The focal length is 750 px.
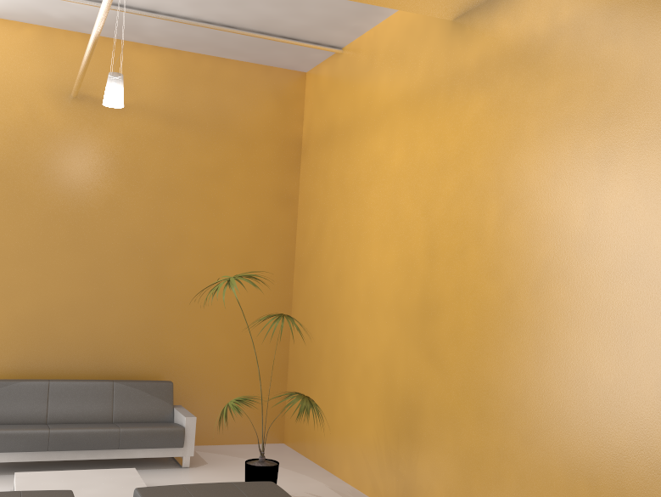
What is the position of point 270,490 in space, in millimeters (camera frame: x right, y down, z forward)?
(-421, 1688, 5332)

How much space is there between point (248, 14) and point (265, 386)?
4230 mm

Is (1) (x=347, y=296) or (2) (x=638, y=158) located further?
(1) (x=347, y=296)

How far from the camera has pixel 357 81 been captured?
7.80 metres

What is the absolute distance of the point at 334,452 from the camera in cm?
765

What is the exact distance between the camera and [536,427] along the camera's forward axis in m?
4.82

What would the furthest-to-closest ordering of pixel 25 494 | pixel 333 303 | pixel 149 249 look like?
pixel 149 249
pixel 333 303
pixel 25 494

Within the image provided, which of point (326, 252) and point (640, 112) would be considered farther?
point (326, 252)

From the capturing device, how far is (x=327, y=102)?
8.53 meters

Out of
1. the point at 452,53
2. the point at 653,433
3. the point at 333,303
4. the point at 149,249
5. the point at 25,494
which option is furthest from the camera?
the point at 149,249

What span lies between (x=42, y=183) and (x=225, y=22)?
2613 mm

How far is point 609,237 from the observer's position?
4.34 meters

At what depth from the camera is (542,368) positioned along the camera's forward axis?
4809mm

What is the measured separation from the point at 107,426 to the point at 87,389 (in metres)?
0.64

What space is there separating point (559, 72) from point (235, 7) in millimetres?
3576

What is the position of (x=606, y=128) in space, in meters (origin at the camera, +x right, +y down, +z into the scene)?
(1.63, -0.71, 4.42)

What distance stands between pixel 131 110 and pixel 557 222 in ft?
17.6

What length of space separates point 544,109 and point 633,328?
1605 millimetres

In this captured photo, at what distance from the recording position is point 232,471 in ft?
24.6

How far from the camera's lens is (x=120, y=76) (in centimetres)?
629

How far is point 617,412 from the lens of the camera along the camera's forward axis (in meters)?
4.21

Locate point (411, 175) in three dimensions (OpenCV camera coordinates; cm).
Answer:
(71, -64, 659)

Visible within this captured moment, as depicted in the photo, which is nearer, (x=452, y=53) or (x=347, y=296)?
(x=452, y=53)
